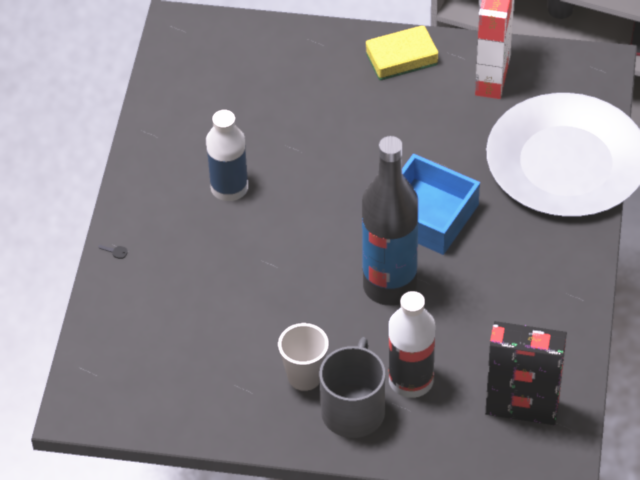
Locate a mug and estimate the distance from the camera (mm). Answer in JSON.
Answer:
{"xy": [352, 391], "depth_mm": 3032}

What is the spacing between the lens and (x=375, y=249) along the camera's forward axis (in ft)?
9.954

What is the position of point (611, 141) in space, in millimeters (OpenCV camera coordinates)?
(429, -145, 3293)

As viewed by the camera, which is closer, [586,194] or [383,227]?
[383,227]

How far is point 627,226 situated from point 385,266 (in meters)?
1.118

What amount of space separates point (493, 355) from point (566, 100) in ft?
1.900

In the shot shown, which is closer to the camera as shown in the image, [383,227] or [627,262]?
[383,227]

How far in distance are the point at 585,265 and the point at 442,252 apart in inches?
7.98

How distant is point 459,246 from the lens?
3.187 metres

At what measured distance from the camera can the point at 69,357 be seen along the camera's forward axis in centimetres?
308.2

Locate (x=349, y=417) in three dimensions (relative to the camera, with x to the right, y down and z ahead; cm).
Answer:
(3.9, 23.4, 295.2)

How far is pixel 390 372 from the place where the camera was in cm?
301.6

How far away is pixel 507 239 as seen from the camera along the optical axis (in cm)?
319.3

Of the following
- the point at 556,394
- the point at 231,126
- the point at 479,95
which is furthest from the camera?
the point at 479,95

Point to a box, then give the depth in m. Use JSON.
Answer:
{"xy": [493, 47], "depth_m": 3.273}

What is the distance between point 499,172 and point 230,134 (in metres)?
0.401

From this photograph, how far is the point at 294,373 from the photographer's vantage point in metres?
3.002

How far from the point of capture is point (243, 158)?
3195mm

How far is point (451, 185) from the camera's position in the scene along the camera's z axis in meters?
3.226
